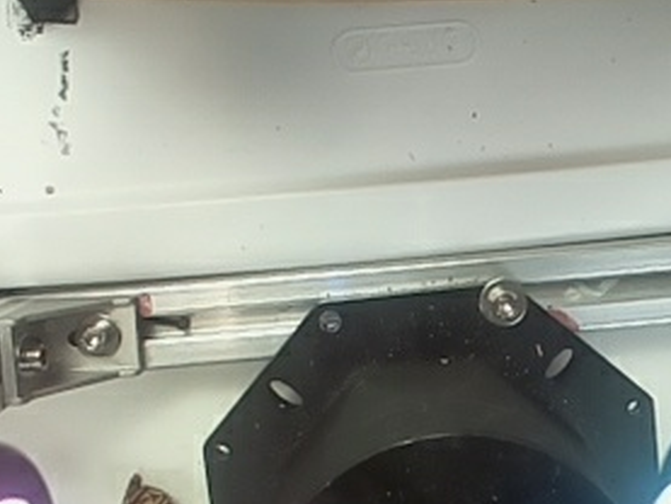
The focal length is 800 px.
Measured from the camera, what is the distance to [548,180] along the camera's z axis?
0.289 metres

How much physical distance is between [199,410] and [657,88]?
215mm

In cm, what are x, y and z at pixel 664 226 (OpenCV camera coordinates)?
(12.0, -0.9, 28.9)

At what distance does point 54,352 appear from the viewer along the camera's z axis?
0.285 meters

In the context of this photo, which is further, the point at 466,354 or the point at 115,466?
the point at 115,466

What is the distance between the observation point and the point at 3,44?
29.5 centimetres

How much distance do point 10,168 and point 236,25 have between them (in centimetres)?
10.1

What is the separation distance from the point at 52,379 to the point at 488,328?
0.155 meters

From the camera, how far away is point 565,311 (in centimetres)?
29.4

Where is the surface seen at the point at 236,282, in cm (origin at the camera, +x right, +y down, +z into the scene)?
(-3.7, 1.1, 29.9)

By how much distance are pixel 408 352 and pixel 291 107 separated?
9.8 cm

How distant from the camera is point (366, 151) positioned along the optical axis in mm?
291

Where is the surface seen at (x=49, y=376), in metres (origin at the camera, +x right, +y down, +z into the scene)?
(-0.101, 0.044, 0.282)

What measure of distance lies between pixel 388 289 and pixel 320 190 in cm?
4.4

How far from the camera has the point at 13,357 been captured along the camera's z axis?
0.263 m

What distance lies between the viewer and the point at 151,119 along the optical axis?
29.4 centimetres

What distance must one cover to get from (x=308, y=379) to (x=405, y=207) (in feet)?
0.233

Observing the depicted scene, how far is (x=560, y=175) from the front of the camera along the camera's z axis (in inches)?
11.36

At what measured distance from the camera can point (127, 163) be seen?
29.5 centimetres
